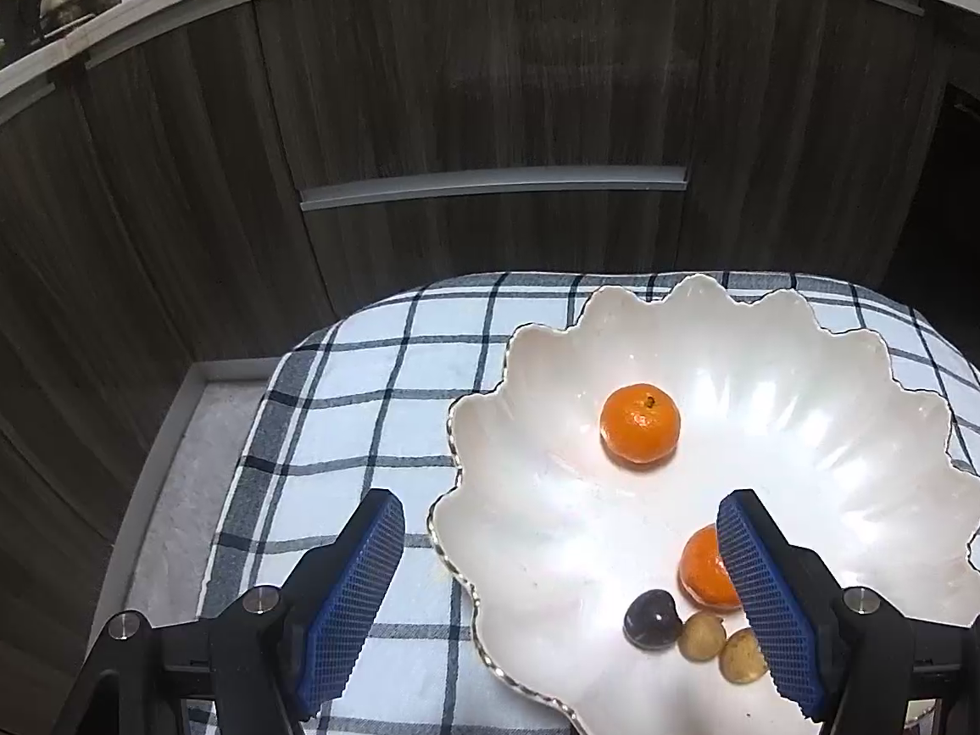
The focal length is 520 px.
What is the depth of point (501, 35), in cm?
55.9
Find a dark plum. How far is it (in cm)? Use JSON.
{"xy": [649, 620], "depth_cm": 21.3}
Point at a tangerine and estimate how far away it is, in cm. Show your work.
Position in the image: (639, 425)
Edge pixels: (640, 383), (640, 470)
Size in pixels = 470 - 383 = 87 px
True size ≈ 5.0 cm
Depth = focal length × true size / size in pixels = 520 × 5.0 / 87 = 29.9 cm
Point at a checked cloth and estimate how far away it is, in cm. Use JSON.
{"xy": [364, 395], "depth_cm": 33.9}
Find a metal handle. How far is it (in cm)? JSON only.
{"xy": [495, 183], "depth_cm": 70.8}
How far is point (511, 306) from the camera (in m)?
0.41
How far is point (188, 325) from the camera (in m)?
0.84
